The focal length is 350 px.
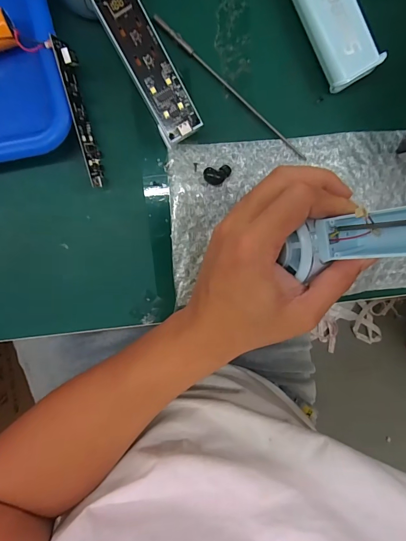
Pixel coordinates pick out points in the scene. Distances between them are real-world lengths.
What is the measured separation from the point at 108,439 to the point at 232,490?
0.316ft

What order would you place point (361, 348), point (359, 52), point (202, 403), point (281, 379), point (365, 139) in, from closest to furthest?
point (359, 52)
point (365, 139)
point (202, 403)
point (281, 379)
point (361, 348)

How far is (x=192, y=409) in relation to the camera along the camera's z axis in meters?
0.310

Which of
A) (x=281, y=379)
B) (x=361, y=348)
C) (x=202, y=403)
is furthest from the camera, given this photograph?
(x=361, y=348)

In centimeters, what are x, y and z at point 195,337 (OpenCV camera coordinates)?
(-0.5, 4.5, 23.4)

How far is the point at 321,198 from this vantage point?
198 mm

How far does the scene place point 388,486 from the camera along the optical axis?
23.7 centimetres

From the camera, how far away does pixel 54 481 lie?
24.6 centimetres

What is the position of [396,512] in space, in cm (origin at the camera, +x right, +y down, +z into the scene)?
(12.4, 15.5, 22.5)

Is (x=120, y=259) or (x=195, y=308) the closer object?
(x=195, y=308)

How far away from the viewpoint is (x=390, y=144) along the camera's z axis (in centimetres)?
27.2

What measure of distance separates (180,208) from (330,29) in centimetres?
15.8

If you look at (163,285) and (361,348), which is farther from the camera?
(361,348)

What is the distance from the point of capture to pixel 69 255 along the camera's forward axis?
271mm

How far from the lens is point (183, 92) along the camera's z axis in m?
0.228

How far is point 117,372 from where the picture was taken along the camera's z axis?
25.2cm

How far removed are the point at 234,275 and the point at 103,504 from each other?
0.192 meters

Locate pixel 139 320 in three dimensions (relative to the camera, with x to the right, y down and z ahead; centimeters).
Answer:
(-5.1, 4.0, 28.0)

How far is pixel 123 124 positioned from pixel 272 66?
11.8cm

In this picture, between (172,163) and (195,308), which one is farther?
(172,163)

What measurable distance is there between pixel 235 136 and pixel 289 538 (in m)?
0.273

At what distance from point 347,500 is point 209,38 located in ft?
1.119

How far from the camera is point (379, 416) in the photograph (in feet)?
3.628
